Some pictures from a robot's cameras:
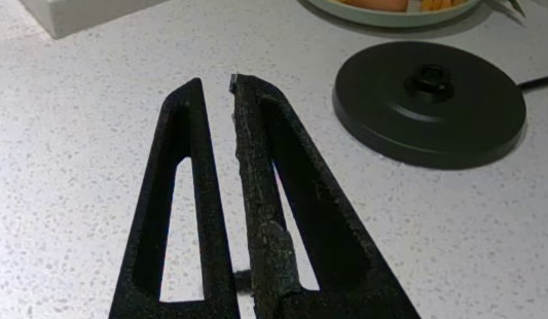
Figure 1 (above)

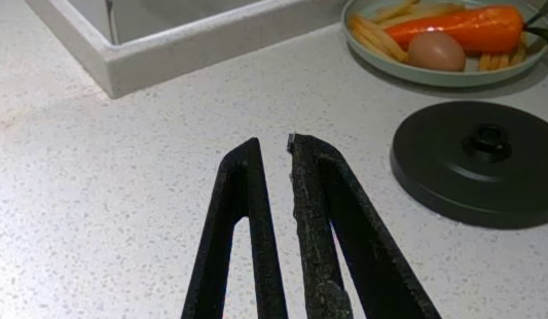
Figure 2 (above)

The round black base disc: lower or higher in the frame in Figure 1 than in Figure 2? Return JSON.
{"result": "higher"}
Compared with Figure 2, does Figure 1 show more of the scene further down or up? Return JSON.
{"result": "down"}
